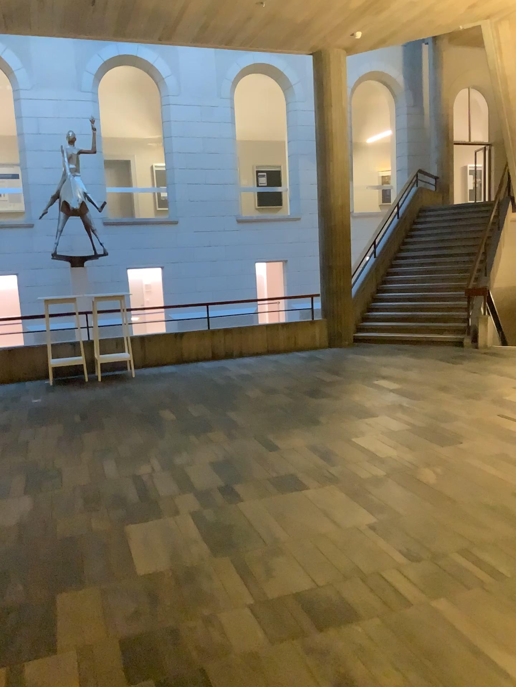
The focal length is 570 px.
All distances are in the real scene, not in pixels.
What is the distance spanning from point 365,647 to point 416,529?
3.50 feet

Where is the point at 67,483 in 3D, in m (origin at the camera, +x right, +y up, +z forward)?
(-1.36, -1.06, 4.11)

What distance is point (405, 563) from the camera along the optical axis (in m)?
2.86

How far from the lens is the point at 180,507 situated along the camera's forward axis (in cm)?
363

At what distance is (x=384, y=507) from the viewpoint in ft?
11.5

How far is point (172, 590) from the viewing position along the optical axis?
2.73 metres

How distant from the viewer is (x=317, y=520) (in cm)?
337

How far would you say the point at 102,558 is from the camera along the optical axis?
3047mm

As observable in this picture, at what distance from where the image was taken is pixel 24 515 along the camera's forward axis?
142 inches

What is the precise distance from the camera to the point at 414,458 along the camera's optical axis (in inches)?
168

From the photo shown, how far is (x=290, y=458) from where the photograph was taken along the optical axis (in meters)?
4.39

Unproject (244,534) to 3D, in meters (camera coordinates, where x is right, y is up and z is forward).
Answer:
(-0.07, -1.13, 3.24)

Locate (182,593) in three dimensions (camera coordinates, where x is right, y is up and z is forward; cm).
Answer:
(-35, -122, 270)

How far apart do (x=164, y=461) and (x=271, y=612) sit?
82.6 inches

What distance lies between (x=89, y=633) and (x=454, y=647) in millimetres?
1507
